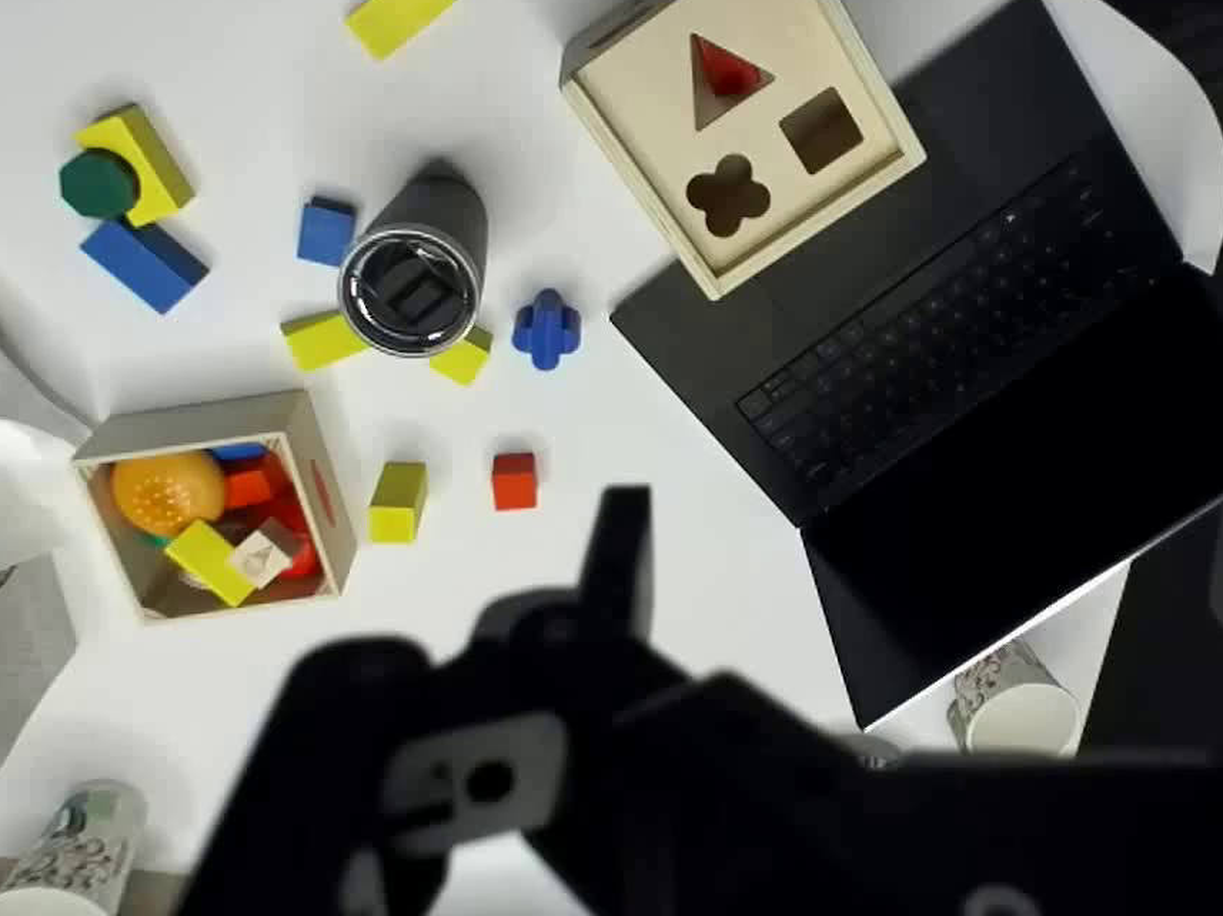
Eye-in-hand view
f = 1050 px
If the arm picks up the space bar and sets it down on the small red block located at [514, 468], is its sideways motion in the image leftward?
Yes
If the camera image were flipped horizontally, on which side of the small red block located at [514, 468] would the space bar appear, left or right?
Left
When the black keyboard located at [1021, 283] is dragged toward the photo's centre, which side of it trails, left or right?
Right
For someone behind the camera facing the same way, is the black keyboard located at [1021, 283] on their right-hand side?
Yes
